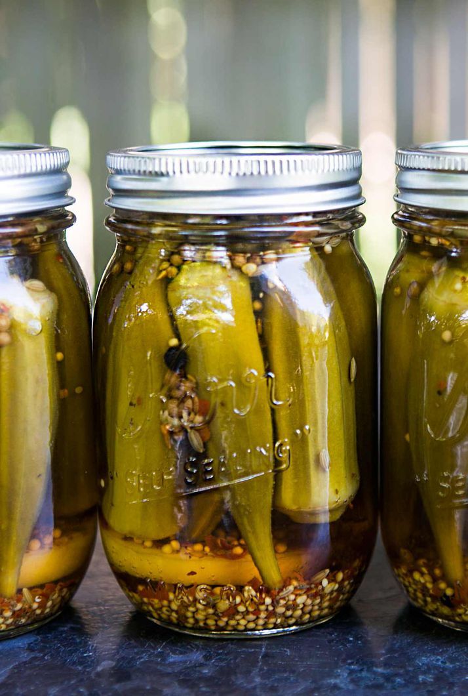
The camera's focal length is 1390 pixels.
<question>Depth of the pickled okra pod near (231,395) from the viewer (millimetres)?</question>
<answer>roughly 375 millimetres</answer>
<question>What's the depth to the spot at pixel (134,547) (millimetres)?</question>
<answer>roughly 394 millimetres</answer>
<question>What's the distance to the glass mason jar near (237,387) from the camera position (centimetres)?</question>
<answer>roughly 37.5 centimetres</answer>
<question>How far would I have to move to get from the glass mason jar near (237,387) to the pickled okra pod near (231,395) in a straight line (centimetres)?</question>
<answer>roughly 0.3 centimetres</answer>
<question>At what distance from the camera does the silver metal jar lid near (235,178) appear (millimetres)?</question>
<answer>roughly 365 millimetres</answer>
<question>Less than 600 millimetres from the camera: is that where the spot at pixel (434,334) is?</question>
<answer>yes</answer>
